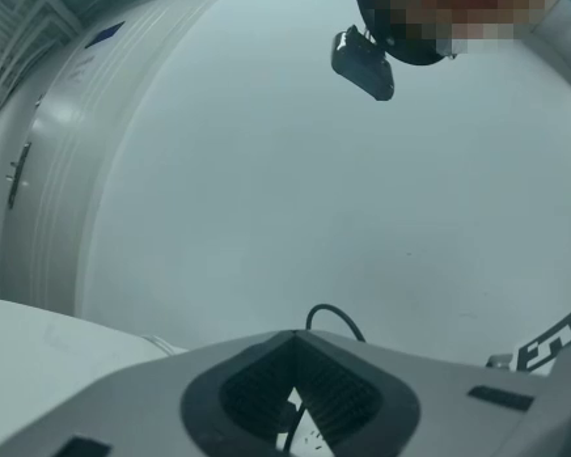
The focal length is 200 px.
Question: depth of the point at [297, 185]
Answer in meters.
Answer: ~0.325 meters

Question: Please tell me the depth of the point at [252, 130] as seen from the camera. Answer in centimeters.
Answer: ~34.6 centimeters

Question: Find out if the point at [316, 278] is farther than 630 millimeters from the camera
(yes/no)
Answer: no

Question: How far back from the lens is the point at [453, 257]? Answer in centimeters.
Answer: ~27.9 centimeters

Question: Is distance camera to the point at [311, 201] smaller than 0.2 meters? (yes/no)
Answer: no

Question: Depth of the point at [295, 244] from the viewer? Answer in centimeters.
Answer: ~31.5 centimeters

